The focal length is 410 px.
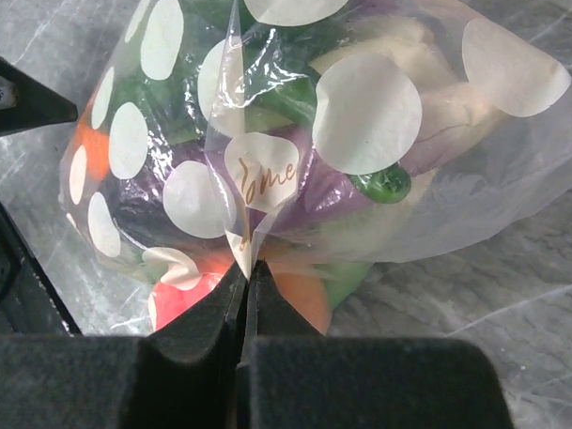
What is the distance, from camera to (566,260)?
0.183m

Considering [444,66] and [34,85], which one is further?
[34,85]

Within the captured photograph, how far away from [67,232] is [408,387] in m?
0.388

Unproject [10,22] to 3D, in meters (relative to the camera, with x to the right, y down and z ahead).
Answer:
(-0.306, -0.213, 0.434)

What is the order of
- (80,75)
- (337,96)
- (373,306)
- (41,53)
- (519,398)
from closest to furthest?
(337,96), (519,398), (373,306), (80,75), (41,53)

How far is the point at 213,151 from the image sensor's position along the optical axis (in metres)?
0.126

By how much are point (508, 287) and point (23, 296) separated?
412 millimetres

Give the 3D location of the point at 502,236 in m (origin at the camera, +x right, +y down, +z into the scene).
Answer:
(0.101, 0.010, 0.195)

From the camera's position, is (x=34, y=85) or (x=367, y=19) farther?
(x=34, y=85)

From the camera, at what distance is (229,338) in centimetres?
7.9

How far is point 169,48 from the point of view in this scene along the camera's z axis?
135 millimetres

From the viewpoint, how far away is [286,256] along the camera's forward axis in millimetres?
134

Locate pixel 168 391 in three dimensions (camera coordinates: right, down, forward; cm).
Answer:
(-1.2, 1.9, 4.2)

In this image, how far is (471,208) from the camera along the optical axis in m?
0.120

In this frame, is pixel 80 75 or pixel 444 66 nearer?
pixel 444 66

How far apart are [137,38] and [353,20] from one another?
8.5cm

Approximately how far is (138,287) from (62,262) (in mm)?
104

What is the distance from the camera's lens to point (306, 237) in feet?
0.409

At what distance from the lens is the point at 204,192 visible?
13.4 cm

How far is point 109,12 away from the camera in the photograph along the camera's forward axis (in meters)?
0.350

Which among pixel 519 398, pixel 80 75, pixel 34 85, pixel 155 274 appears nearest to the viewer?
pixel 155 274

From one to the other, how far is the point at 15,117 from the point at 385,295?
0.980ft

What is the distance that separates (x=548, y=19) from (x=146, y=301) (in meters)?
0.298
